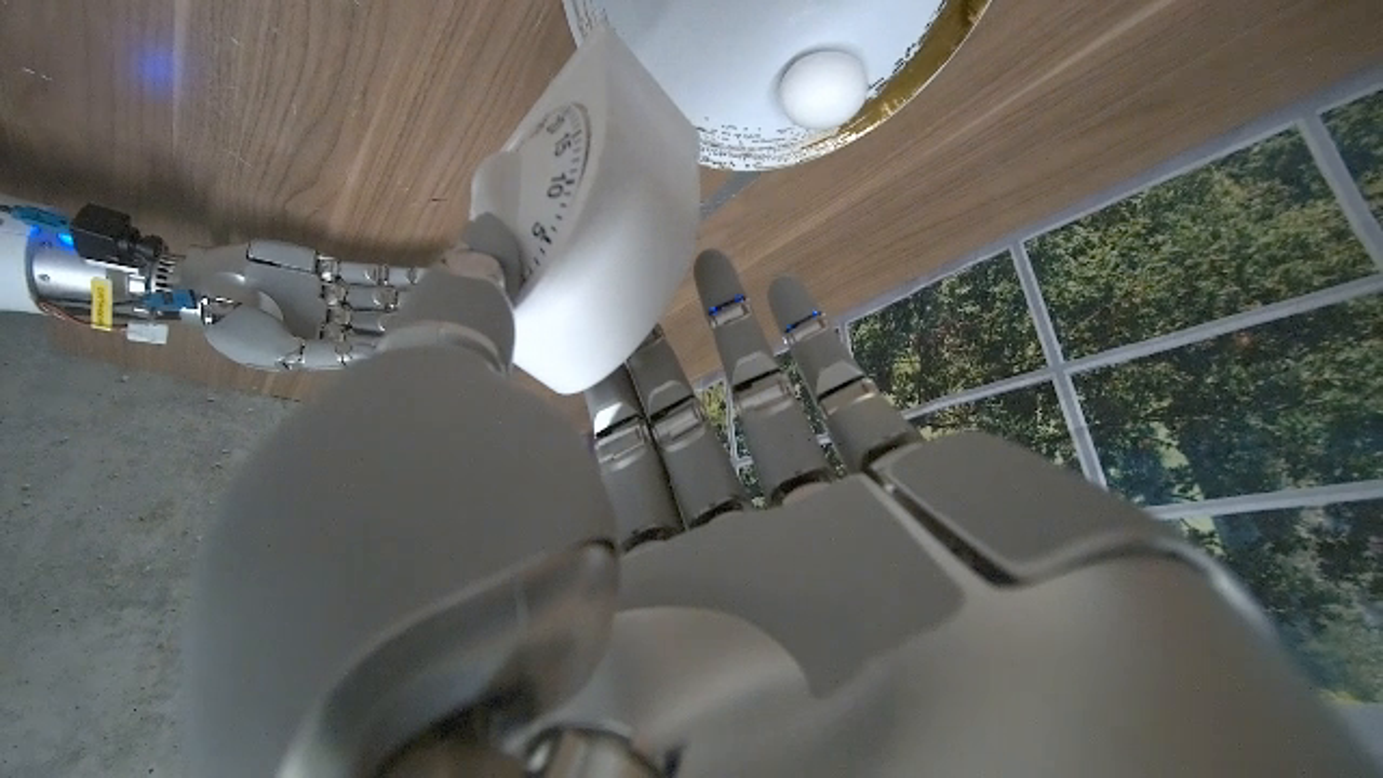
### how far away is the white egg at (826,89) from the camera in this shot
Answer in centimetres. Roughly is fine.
32 cm.

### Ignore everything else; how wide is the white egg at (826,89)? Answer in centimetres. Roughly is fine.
6 cm.

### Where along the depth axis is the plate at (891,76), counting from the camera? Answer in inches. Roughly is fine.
14 in.

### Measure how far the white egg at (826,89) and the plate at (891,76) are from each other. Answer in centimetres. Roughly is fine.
6 cm.

